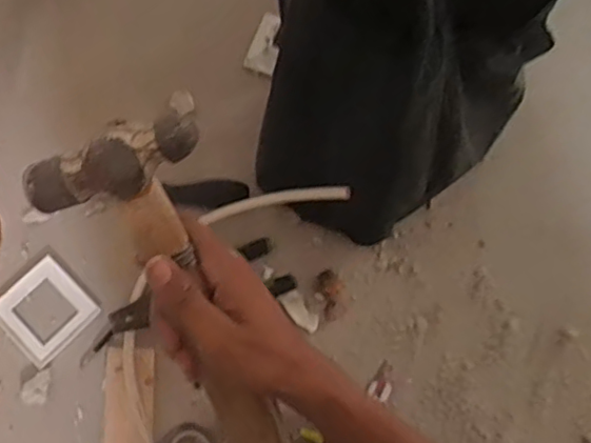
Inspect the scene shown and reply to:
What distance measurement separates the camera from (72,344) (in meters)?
0.63

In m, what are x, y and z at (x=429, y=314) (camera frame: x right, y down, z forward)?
(0.134, 0.097, 0.714)

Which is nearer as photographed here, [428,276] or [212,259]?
[212,259]

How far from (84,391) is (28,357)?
6.8 cm

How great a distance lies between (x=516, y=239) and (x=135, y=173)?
0.52m

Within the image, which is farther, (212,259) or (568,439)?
(568,439)

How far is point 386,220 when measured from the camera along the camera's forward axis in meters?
0.67

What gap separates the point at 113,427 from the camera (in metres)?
0.61

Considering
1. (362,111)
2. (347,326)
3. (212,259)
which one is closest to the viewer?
(212,259)

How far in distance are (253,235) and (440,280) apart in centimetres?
20.7

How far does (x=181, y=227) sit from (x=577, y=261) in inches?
19.18

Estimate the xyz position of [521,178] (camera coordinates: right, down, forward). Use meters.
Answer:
(0.238, -0.048, 0.760)

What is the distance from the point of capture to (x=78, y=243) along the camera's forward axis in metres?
0.66

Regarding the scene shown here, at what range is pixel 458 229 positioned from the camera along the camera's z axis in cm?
75.7

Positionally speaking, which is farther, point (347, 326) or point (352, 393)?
point (347, 326)

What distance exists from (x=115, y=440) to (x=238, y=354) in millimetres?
298

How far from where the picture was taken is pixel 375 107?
0.55 metres

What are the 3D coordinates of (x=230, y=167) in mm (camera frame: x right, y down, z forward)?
(-80, -64, 753)

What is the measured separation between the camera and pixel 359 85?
538 millimetres

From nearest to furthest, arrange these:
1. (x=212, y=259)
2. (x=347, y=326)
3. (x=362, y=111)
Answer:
(x=212, y=259)
(x=362, y=111)
(x=347, y=326)

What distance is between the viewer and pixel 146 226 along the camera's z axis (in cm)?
37.1

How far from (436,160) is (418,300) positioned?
0.18 m

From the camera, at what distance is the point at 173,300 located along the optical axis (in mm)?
374
